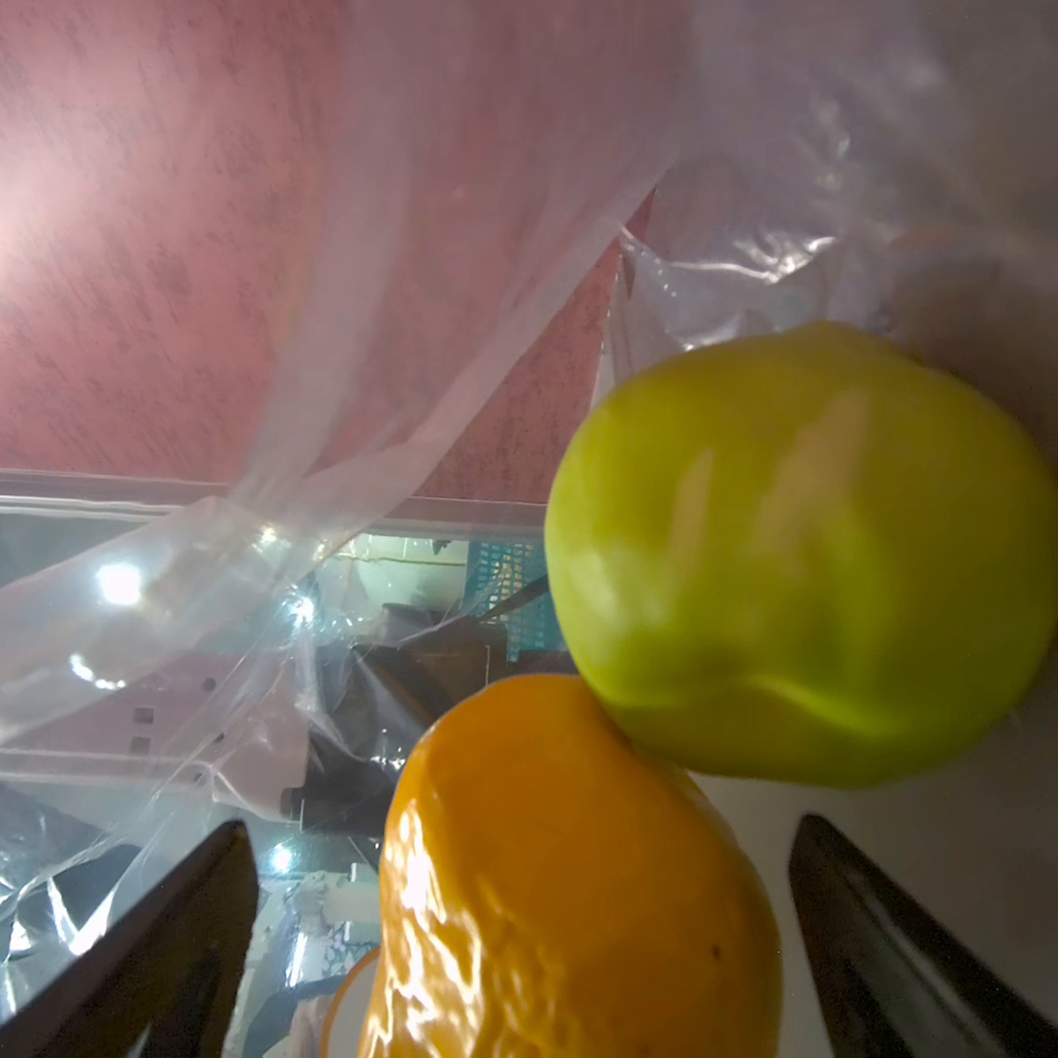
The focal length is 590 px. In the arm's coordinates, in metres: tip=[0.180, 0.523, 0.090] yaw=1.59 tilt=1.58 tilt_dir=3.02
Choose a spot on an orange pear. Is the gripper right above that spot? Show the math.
Orange pear: at (561, 869)
Spot straight below the gripper: (965, 897)
Gap right in the image ~ 0.012 m (as if seen from straight overhead; perspective puts the point's pixel left of the landing spot)
Gap up in the image ~ -0.012 m (as if seen from straight overhead; perspective puts the point's pixel above the landing spot)
Image right, in the arm's axes = (cos(yaw), sin(yaw)) = (cos(1.59), sin(1.59)) = (-0.019, 1.000)
Image up, in the arm's axes = (-sin(yaw), cos(yaw)) = (-1.000, -0.019)
Move = gap right * image right + gap up * image up = 0.012 * (-0.019, 1.000) + (-0.012) * (-1.000, -0.019) = (0.012, 0.012) m
Target = tip + move = (0.180, 0.523) + (0.012, 0.012) = (0.192, 0.535) m
Distance to move = sqrt(0.012**2 + 0.012**2) = 0.017 m
Lined up (within 0.02 m)? 0.017 < 0.02, so yes
